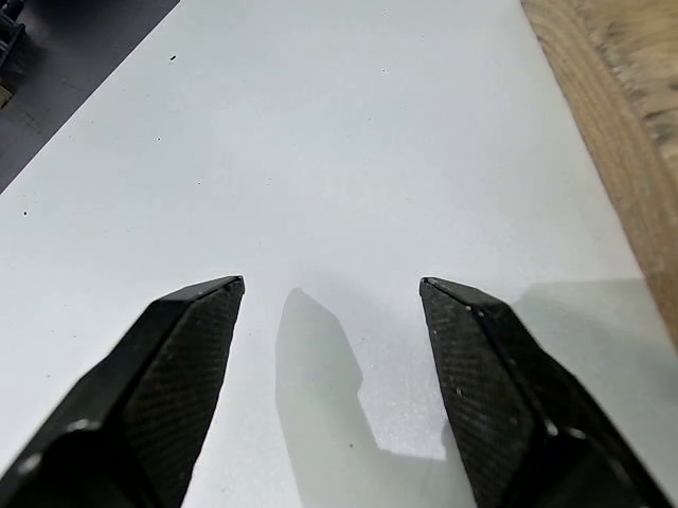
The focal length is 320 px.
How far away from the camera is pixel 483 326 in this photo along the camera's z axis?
66 millimetres

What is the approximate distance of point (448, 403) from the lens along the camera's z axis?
3.19 inches

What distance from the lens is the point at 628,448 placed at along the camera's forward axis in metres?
0.06

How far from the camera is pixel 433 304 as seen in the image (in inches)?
3.61

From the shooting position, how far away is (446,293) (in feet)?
0.27

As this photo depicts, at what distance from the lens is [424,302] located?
101mm

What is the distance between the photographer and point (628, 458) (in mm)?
61

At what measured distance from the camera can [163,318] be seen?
2.62 inches
